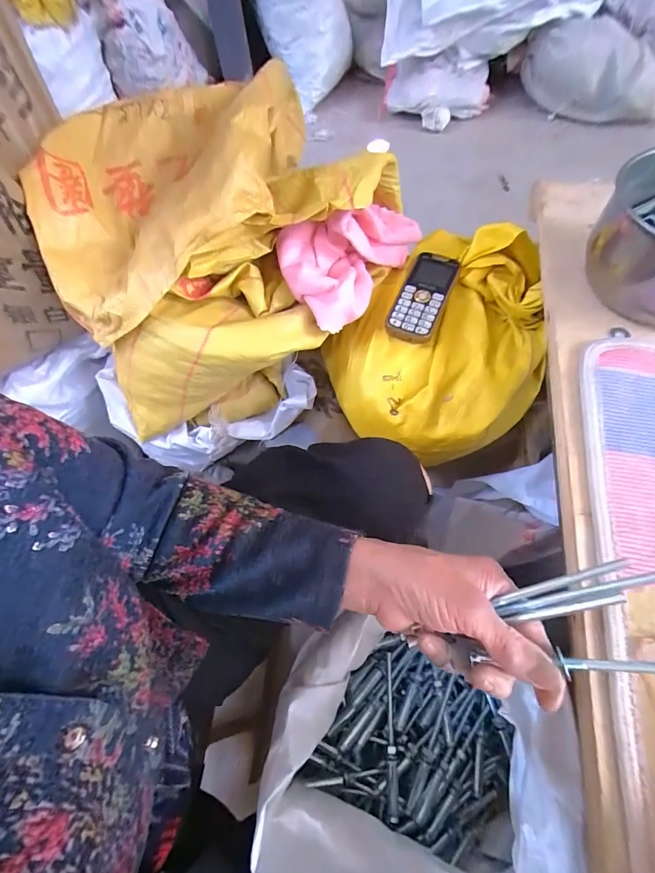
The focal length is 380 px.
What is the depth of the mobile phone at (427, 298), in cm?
47.1
